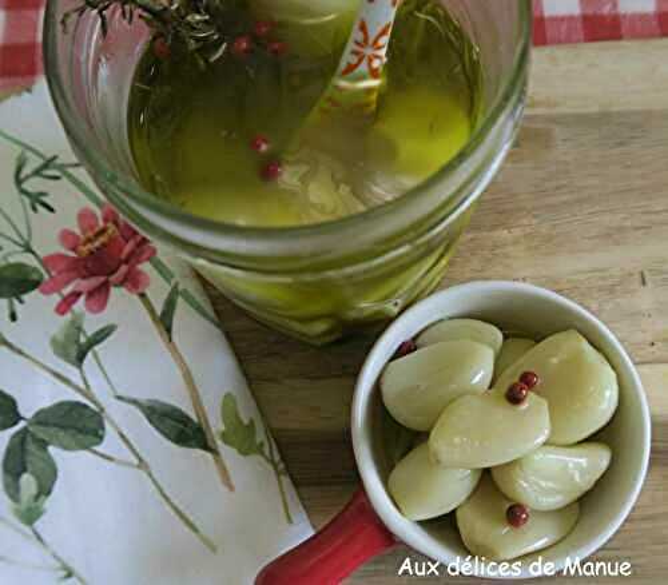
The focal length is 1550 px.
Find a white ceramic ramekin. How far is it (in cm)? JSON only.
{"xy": [539, 326], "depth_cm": 38.3}
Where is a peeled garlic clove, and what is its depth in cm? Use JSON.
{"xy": [569, 385], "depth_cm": 35.9}
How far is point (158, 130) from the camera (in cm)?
37.6
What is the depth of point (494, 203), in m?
0.413
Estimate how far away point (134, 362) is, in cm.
39.9
